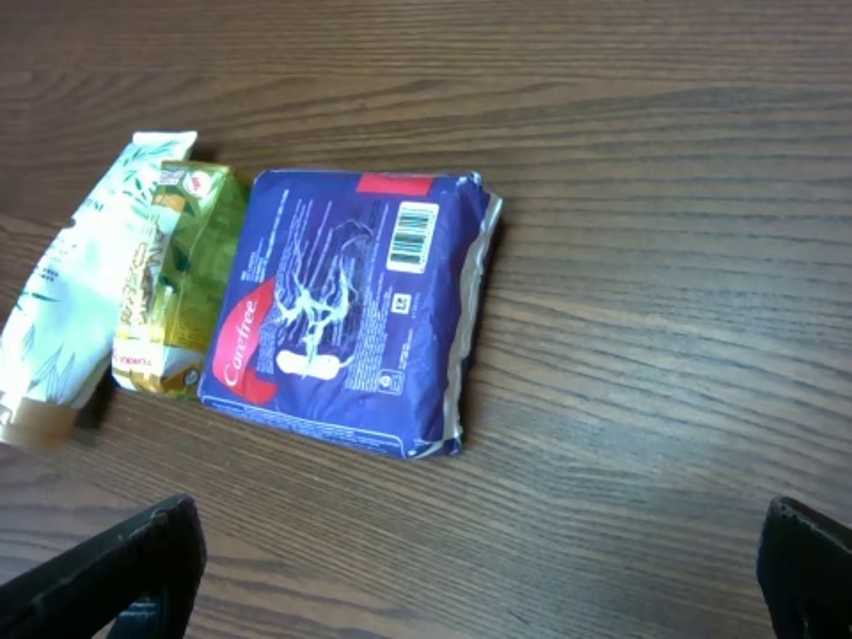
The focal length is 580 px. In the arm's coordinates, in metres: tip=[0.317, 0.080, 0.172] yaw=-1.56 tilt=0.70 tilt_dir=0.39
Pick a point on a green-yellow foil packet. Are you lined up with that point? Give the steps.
Green-yellow foil packet: at (196, 212)
Where the gripper would land, going straight down: (596, 474)
Gap right in the picture ≈ -0.205 m
Gap up in the picture ≈ 0.134 m
Picture right, in the arm's axes = (cos(yaw), sin(yaw)) = (cos(-1.56), sin(-1.56)) = (0.011, -1.000)
Picture up, in the arm's axes = (-sin(yaw), cos(yaw)) = (1.000, 0.011)
Move = gap right × picture right + gap up × picture up = -0.205 × (0.011, -1.000) + 0.134 × (1.000, 0.011) = (0.132, 0.206) m
Goal = tip + move = (0.317, 0.080) + (0.132, 0.206) = (0.449, 0.286) m
Length of the move = √(0.132² + 0.206²) = 0.245 m
Lined up (within 0.02 m)? 0.245 ≥ 0.02, so no
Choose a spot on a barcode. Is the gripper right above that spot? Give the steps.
Barcode: at (414, 231)
Where the gripper would land, going straight down: (596, 474)
Gap right in the picture ≈ -0.070 m
Gap up in the picture ≈ 0.106 m
Picture right, in the arm's axes = (cos(yaw), sin(yaw)) = (cos(-1.56), sin(-1.56)) = (0.011, -1.000)
Picture up, in the arm's axes = (-sin(yaw), cos(yaw)) = (1.000, 0.011)
Move = gap right × picture right + gap up × picture up = -0.070 × (0.011, -1.000) + 0.106 × (1.000, 0.011) = (0.105, 0.071) m
Goal = tip + move = (0.317, 0.080) + (0.105, 0.071) = (0.422, 0.151) m
Length of the move = √(0.105² + 0.071²) = 0.127 m
Lined up (within 0.02 m)? 0.127 ≥ 0.02, so no
